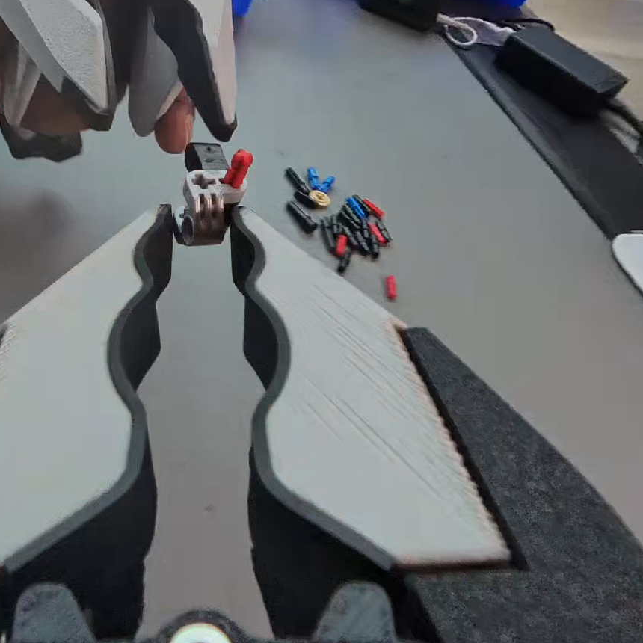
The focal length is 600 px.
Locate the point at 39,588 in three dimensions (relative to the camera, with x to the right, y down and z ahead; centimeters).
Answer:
(-2.9, 2.7, 5.8)

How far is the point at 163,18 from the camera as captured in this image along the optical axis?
171 millimetres

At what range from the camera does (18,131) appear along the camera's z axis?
24.7cm

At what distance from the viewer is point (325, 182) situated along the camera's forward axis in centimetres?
38.1

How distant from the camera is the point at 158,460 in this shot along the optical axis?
236 mm

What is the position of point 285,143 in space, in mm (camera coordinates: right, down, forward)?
(-27, -120, 399)

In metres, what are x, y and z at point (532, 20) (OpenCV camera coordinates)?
(0.225, -0.335, 0.697)

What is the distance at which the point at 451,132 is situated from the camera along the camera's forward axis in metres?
0.488

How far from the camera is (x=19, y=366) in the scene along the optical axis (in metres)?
0.082

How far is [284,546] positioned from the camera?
0.249 ft

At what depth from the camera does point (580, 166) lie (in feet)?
1.732

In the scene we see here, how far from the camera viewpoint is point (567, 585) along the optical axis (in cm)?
7.0
